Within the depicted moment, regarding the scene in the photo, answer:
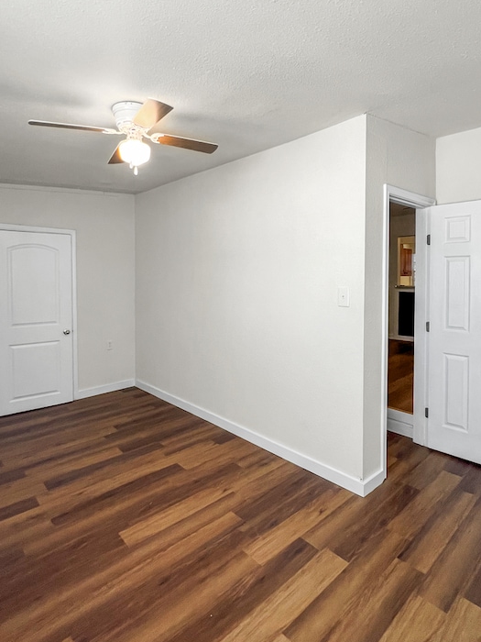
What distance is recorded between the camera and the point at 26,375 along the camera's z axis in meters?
4.69

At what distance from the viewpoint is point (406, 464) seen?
10.2 ft

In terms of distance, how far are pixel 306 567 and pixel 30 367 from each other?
390 cm

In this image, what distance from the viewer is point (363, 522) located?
2437 millimetres

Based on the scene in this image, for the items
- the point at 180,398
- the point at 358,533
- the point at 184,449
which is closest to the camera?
the point at 358,533

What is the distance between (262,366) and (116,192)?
3.12 meters

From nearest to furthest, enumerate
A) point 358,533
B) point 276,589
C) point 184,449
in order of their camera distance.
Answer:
1. point 276,589
2. point 358,533
3. point 184,449

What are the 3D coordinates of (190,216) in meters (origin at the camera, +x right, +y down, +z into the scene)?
(-0.53, -1.11, 4.30)

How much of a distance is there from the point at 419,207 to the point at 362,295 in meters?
1.15

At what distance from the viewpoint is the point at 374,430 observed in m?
2.82

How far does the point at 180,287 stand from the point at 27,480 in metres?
2.33

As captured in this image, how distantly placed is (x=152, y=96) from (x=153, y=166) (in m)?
1.59

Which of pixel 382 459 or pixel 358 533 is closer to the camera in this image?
pixel 358 533

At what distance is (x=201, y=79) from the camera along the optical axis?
2105 millimetres

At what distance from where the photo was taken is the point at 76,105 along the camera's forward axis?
7.93 ft

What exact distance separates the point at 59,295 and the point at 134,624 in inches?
152

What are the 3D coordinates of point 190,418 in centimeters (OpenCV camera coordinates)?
(-53, 105, 430)

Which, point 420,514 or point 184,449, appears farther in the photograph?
point 184,449

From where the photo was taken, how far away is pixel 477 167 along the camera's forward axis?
2.97 meters

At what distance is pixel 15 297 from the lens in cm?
458

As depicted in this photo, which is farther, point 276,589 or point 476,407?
point 476,407

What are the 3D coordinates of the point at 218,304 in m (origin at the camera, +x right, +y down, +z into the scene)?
(-0.21, -0.16, 3.98)

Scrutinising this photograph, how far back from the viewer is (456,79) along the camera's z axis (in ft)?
6.90
